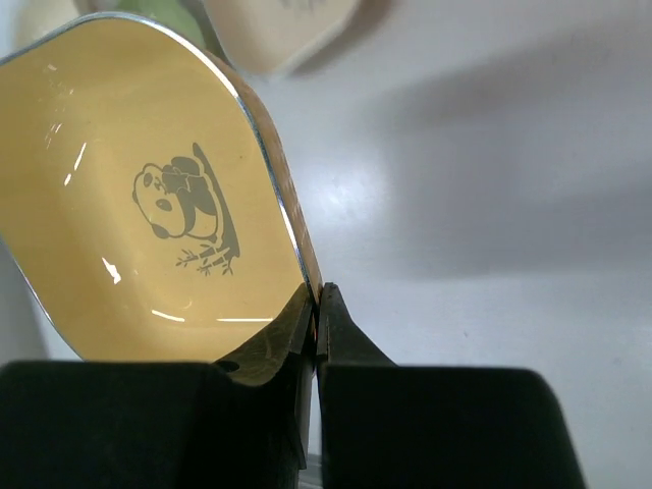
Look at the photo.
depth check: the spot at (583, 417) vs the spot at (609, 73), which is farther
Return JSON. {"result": "spot at (583, 417)"}
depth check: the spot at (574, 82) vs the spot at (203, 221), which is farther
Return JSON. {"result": "spot at (574, 82)"}
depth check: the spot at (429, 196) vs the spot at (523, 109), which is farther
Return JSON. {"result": "spot at (429, 196)"}
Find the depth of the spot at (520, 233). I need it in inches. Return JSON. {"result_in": 11.3}
